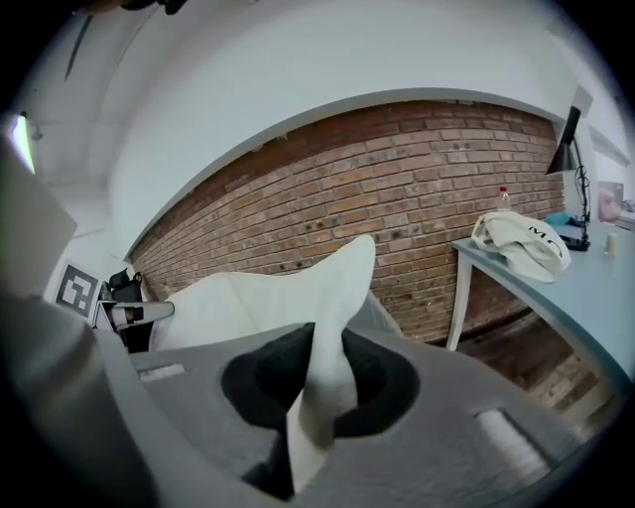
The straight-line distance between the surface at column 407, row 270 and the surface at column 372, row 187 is 43.4 centimetres.
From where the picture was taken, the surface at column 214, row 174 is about 74.4 centimetres away.
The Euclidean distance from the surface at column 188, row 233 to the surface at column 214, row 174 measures 54.3 centimetres.
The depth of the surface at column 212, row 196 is 79.4 centimetres.
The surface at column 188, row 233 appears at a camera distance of 93.5 centimetres.
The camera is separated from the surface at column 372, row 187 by 61.2 centimetres.
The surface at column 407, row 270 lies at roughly 68.3 centimetres from the camera.
